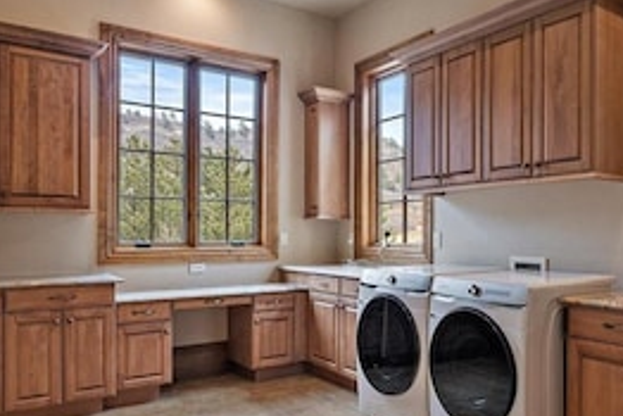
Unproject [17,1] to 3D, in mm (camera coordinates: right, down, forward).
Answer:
(-1926, -1400, 4502)

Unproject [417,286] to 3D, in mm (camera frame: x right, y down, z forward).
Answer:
(622, 444, 3219)

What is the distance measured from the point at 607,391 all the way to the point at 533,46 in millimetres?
1867

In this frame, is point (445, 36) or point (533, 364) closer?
point (533, 364)

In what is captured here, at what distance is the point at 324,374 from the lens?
464 centimetres

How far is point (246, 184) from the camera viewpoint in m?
5.38

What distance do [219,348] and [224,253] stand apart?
792mm

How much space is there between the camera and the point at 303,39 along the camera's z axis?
561 centimetres

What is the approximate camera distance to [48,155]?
4182mm

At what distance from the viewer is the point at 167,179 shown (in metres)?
5.07

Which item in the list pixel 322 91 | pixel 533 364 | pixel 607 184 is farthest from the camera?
pixel 322 91

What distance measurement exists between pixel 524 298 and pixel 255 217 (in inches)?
127

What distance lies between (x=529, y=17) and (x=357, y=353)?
7.47 ft

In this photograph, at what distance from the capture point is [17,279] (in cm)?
411

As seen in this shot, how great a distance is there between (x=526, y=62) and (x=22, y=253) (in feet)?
11.6

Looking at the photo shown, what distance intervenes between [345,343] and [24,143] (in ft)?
8.13

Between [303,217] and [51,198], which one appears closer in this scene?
[51,198]

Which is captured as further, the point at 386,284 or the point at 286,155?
the point at 286,155

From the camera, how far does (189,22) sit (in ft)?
16.7

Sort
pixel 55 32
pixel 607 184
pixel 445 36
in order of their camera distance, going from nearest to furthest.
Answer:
pixel 607 184, pixel 445 36, pixel 55 32

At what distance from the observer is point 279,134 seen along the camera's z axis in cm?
540

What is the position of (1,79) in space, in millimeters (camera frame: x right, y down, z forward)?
(-1845, -780, 4067)

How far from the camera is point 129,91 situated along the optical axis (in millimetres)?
4923
